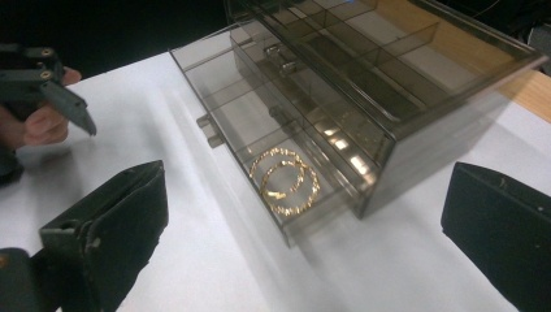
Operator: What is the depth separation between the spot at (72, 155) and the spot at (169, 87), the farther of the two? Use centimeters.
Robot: Just about 5.3 centimetres.
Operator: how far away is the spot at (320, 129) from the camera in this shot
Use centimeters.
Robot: Approximately 22.0 centimetres.
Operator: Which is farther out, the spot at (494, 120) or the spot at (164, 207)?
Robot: The spot at (494, 120) is the more distant one.
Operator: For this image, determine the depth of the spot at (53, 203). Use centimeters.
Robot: Maybe 26.0 centimetres.
